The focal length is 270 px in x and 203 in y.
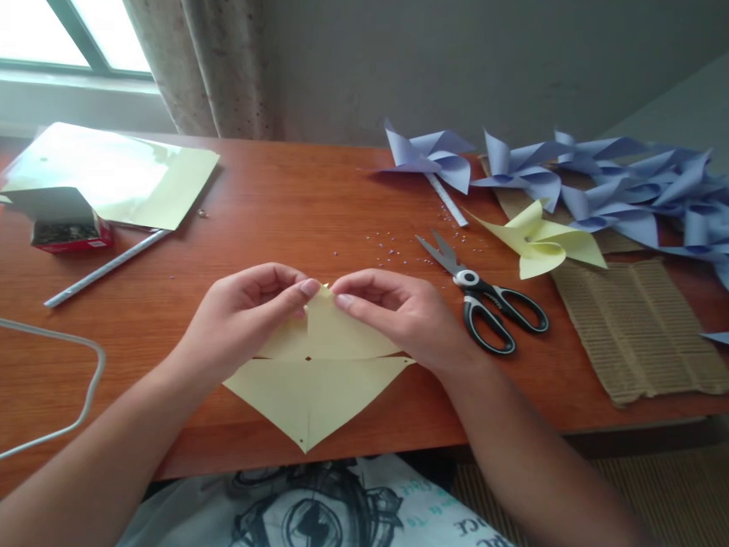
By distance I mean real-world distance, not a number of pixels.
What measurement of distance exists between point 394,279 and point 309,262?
12.2 centimetres

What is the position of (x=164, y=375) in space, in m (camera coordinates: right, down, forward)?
(-0.124, 0.085, 0.149)

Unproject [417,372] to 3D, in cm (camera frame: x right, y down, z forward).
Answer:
(5.2, 13.7, 29.0)

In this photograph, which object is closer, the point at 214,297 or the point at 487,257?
the point at 214,297

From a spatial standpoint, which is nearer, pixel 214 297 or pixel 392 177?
pixel 214 297

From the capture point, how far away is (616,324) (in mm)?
385

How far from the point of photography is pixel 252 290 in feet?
0.62

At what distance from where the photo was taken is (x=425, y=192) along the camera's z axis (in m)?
0.40

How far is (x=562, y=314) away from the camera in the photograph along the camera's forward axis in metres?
0.37

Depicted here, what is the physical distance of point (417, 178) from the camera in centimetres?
41.1

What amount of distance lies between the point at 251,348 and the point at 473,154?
0.48 meters

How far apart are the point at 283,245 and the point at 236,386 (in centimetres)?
19.4

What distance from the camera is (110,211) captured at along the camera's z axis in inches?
9.92

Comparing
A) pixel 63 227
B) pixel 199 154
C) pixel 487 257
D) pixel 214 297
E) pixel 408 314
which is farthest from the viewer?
pixel 487 257

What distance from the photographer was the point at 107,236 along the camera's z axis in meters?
0.24

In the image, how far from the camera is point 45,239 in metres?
0.22

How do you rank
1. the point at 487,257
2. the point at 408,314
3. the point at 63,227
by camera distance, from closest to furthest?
the point at 408,314, the point at 63,227, the point at 487,257

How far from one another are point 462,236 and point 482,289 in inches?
3.87

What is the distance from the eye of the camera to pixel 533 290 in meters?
0.38

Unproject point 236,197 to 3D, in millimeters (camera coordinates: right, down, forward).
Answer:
(-155, -122, 314)

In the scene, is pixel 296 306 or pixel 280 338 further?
pixel 280 338

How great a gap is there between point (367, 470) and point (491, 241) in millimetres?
385

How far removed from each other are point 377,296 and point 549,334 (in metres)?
0.23
